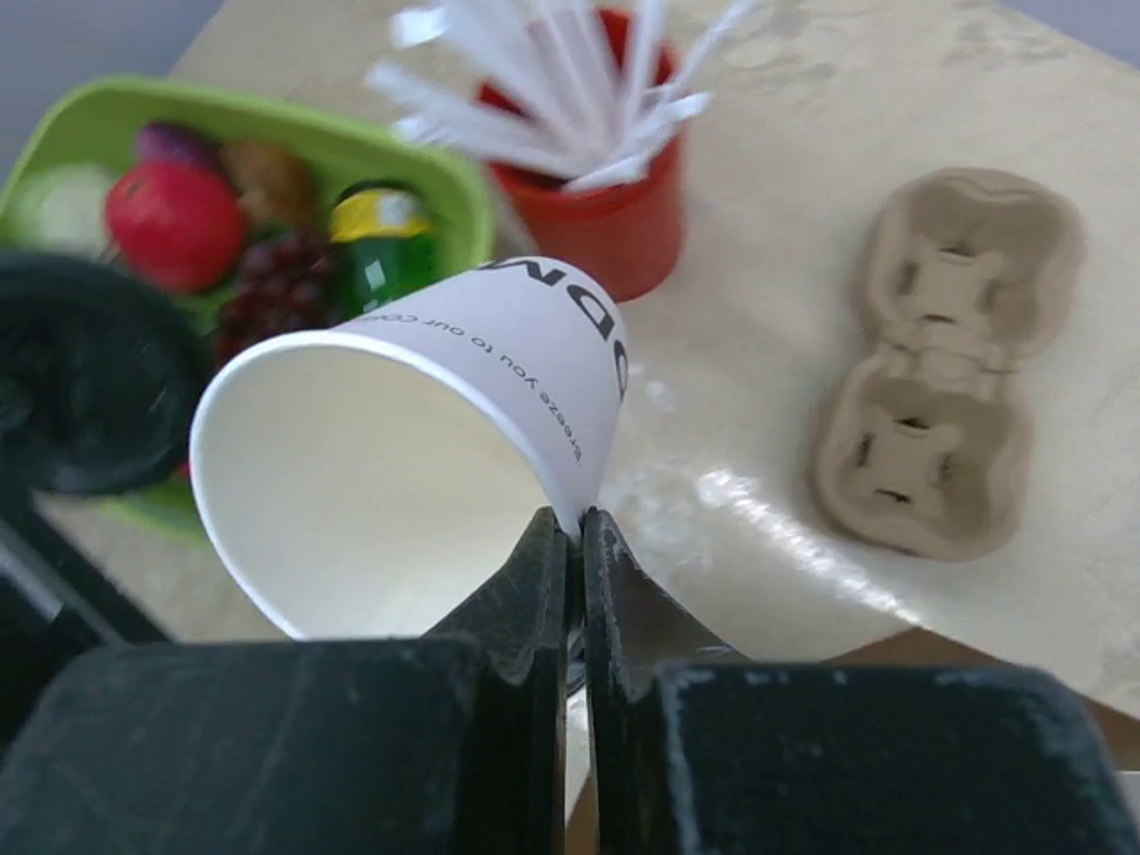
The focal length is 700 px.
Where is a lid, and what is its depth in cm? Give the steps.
Pixel: (104, 366)
Edges: (105, 266), (105, 494)
Size in pixels = 494 - 266 = 228 px
True size: about 7.8 cm
Depth = focal length * true size / size in pixels = 700 * 7.8 / 228 = 23.9 cm
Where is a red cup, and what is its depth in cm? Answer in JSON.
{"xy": [618, 232], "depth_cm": 38.5}
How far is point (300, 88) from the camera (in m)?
0.55
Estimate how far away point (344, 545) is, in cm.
17.0
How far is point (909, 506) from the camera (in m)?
0.40
